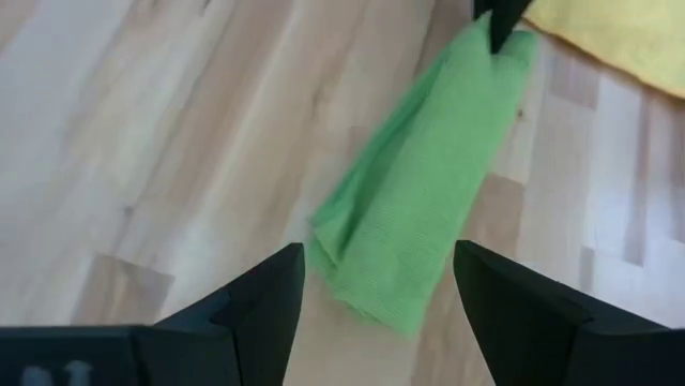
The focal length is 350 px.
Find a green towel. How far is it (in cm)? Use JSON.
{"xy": [389, 219], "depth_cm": 17.9}
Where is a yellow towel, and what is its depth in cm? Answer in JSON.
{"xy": [628, 31], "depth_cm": 26.2}
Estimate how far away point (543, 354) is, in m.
0.065
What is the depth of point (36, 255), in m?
0.162
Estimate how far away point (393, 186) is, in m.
0.184
